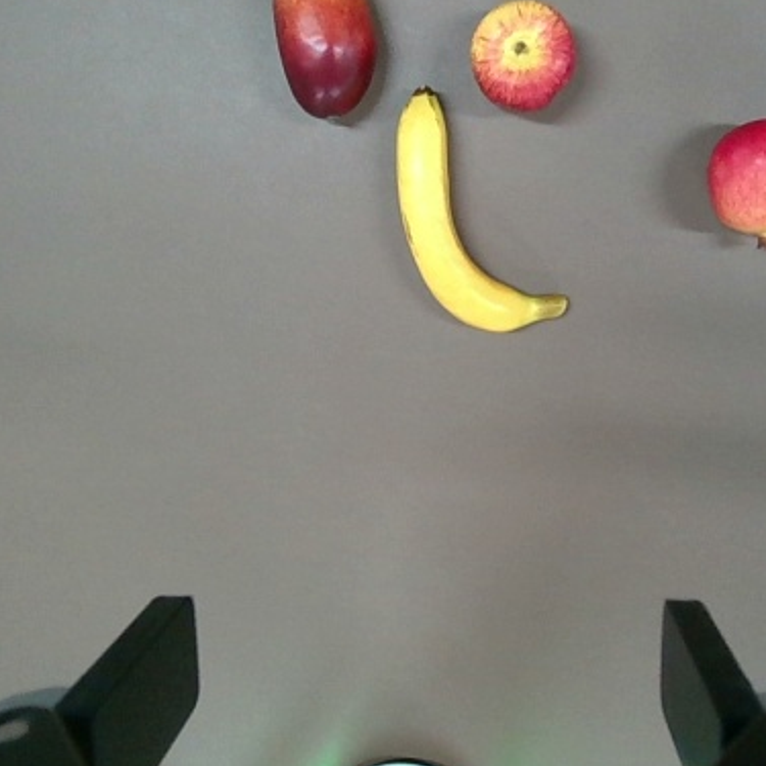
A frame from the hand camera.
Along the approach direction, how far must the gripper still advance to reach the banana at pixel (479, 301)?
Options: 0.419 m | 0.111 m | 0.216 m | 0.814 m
0.419 m
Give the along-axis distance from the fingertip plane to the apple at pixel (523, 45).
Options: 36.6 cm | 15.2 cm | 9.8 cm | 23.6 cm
36.6 cm
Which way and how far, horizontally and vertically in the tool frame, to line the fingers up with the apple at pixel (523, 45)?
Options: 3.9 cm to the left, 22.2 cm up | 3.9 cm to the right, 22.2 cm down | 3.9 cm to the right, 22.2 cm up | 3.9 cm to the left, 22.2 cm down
3.9 cm to the right, 22.2 cm up
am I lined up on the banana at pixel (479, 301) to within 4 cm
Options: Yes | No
No
